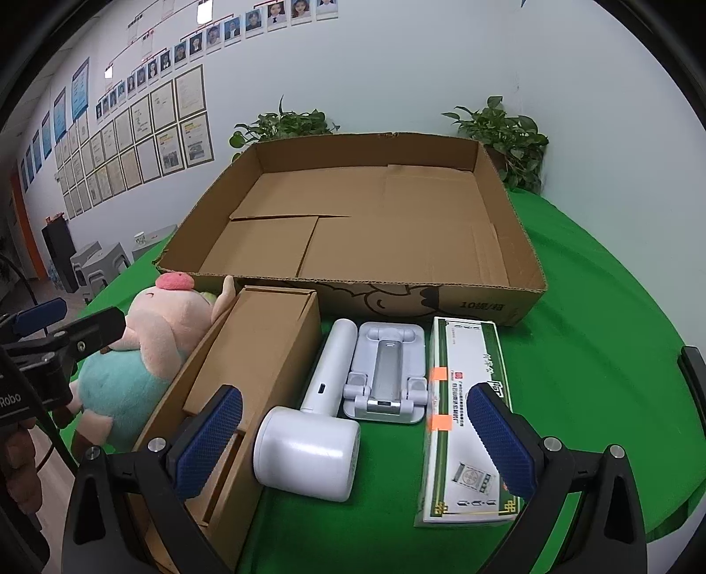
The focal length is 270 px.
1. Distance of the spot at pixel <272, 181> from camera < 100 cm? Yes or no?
yes
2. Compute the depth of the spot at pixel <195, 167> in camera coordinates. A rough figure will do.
144 cm
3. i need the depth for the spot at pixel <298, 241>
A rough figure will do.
40 cm
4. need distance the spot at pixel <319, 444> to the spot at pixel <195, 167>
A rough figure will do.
194 cm
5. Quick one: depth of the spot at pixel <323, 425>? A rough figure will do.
16 cm
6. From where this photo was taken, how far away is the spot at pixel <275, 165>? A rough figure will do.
55 cm
